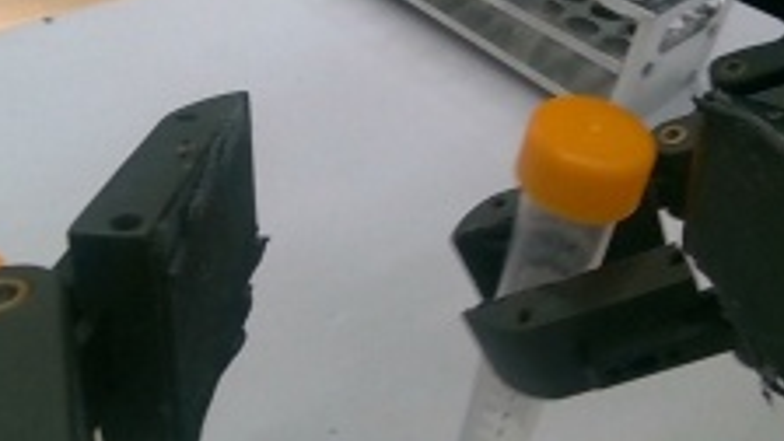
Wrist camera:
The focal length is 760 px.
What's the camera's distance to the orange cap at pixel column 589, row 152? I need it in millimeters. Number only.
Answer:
119
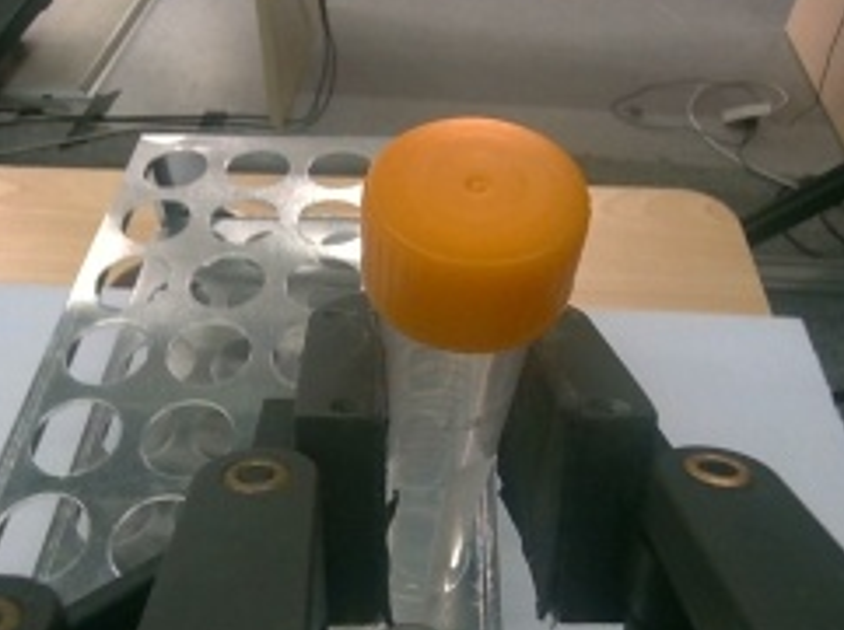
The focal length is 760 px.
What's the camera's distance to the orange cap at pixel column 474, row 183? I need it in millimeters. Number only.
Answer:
63
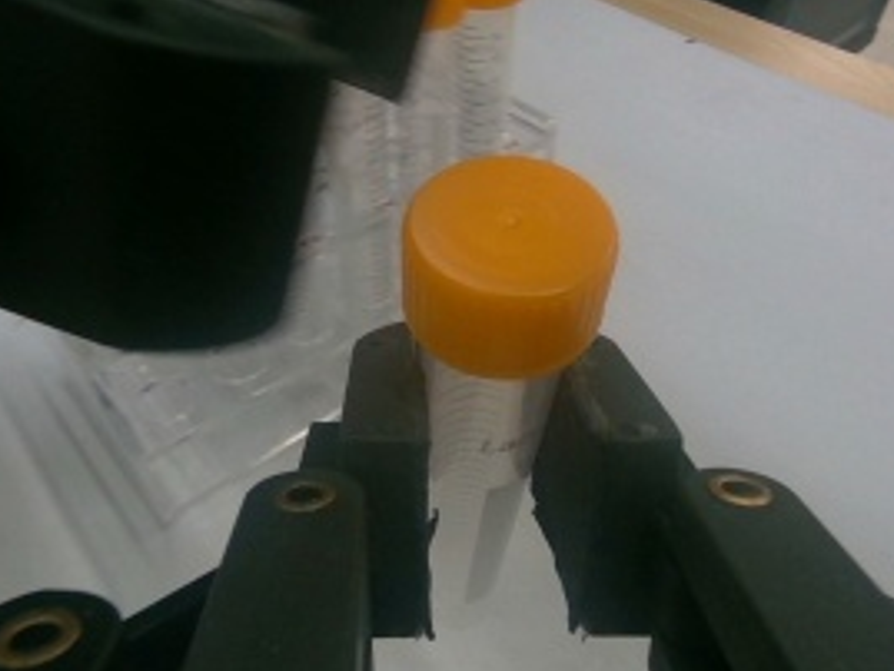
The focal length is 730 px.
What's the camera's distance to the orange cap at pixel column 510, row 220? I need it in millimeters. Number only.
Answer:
62
